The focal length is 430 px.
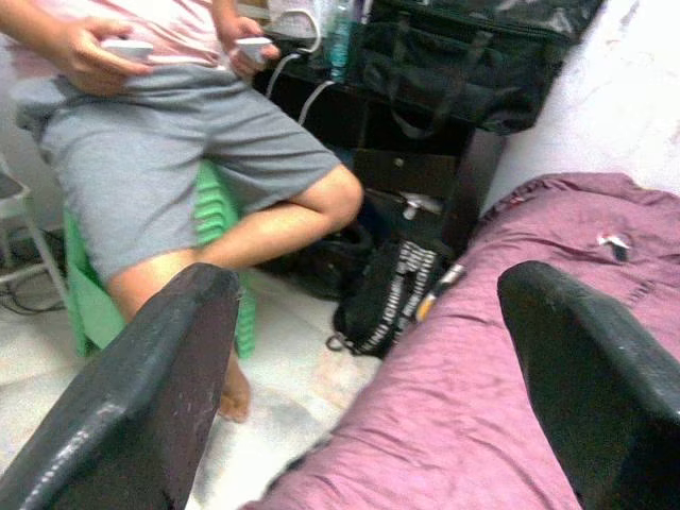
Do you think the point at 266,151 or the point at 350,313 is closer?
the point at 266,151

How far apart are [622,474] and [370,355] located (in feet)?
3.760

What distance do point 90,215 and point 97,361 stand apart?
59.2 centimetres

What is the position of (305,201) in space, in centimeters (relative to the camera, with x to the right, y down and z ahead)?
(-7.2, -10.2, 87.7)

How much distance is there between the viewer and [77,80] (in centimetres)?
58.4

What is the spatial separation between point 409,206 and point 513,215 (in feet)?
0.865

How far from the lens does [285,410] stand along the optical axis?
1004mm

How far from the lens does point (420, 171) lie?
1.090 metres

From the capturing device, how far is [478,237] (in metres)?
1.086

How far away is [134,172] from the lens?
600 millimetres

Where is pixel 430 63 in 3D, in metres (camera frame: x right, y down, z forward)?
(0.199, -0.417, 0.950)

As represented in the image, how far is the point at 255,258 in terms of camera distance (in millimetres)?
854

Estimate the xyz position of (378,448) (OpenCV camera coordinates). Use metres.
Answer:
(0.045, 0.233, 0.511)

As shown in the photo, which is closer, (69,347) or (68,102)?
(68,102)

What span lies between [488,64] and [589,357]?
3.143ft

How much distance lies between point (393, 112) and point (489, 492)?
2.686 ft

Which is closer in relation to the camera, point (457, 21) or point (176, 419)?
point (176, 419)

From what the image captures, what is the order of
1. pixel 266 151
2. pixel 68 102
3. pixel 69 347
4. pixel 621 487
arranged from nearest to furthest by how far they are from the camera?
pixel 621 487 → pixel 68 102 → pixel 266 151 → pixel 69 347

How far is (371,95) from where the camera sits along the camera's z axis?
1.057m

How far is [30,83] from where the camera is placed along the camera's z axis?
24.87 inches

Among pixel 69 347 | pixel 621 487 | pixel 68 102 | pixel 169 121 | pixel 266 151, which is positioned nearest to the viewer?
pixel 621 487

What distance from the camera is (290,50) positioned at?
1.156m

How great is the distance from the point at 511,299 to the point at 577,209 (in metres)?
1.110
